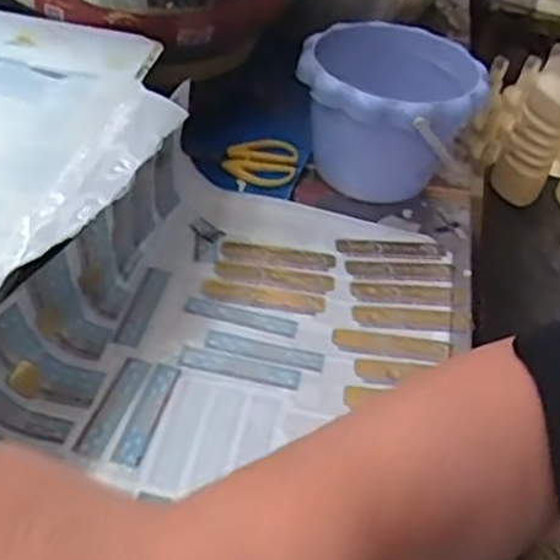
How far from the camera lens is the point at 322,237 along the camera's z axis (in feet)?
2.161

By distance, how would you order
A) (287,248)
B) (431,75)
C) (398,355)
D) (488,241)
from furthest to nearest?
(488,241) → (431,75) → (287,248) → (398,355)

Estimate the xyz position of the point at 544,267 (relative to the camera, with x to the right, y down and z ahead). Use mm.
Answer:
(383, -18, 1147)

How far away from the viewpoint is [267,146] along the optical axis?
723mm

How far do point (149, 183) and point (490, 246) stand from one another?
706 millimetres

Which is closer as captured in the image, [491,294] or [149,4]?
[149,4]

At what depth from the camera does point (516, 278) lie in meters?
1.141

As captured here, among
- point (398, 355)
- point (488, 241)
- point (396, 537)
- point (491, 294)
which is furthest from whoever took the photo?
point (488, 241)

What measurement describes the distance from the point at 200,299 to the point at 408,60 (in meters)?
0.312

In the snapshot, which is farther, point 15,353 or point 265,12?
point 265,12

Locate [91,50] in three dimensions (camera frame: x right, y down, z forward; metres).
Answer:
(-0.138, -0.167, 0.577)

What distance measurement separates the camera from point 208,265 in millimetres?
612

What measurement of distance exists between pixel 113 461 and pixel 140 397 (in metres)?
0.049

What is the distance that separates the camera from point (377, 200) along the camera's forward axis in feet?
2.322

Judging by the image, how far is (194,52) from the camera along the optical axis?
25.43 inches

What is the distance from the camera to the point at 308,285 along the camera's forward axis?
0.612m

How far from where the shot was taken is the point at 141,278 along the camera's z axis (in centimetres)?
58.9

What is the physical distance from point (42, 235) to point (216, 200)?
268 millimetres

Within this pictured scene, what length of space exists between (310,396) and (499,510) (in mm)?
222

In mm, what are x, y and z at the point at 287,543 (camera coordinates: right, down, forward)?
(2, 80, 235)

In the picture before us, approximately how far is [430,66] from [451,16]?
1.355 ft

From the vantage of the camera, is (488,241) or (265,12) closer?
(265,12)

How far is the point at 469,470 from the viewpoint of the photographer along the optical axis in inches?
11.72
